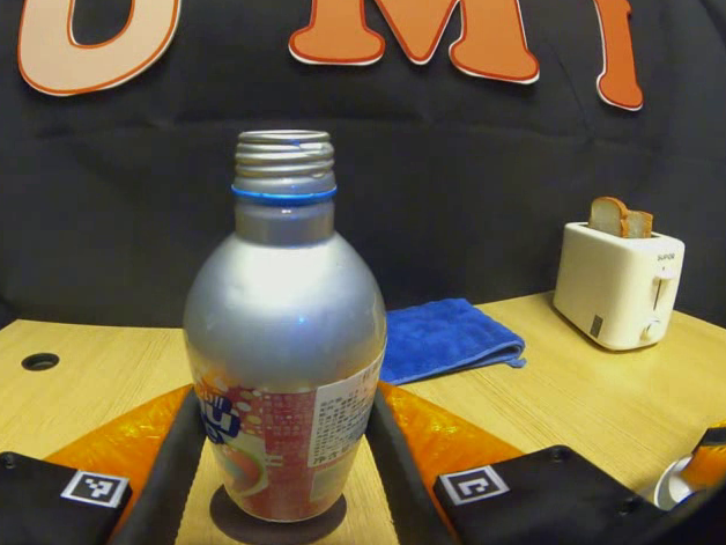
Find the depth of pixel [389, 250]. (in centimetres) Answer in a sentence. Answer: That's 44 cm.
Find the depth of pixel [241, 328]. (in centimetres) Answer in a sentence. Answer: That's 9 cm.
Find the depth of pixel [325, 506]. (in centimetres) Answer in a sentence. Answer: That's 14 cm.
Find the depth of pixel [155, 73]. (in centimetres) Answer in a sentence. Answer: That's 29 cm.
